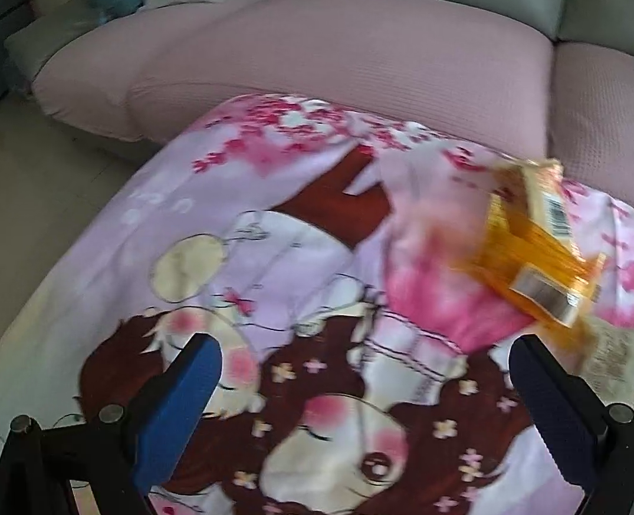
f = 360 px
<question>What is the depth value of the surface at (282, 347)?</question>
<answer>23.9 cm</answer>
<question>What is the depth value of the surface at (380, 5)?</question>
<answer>61.7 cm</answer>
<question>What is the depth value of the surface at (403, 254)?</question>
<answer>26.2 cm</answer>
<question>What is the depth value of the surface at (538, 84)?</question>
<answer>45.6 cm</answer>
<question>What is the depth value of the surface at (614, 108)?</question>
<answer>36.4 cm</answer>
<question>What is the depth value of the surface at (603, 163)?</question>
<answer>31.9 cm</answer>
